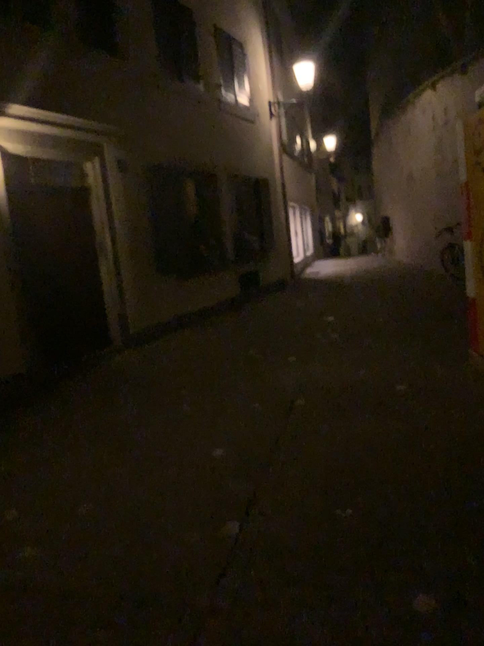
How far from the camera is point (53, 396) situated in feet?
15.5

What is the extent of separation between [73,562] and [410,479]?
180 cm

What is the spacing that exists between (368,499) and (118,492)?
145cm

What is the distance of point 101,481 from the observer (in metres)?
3.34

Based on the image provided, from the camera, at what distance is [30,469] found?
3551 millimetres

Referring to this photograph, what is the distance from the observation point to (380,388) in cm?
454

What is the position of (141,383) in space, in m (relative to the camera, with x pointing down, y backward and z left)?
(0.62, -4.95, 0.91)

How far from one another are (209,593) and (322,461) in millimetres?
1277

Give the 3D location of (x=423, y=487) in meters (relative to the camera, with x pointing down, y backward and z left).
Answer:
(0.91, -2.88, -0.97)

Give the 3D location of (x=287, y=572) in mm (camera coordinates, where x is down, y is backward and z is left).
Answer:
(1098, -2326, -199)

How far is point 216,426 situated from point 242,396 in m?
0.65

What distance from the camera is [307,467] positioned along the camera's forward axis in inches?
131

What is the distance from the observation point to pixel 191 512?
2.94 metres

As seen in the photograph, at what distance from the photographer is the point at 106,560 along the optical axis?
2.58m

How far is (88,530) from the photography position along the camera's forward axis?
9.36 ft

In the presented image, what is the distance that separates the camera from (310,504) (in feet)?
9.43

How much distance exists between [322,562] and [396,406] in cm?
196
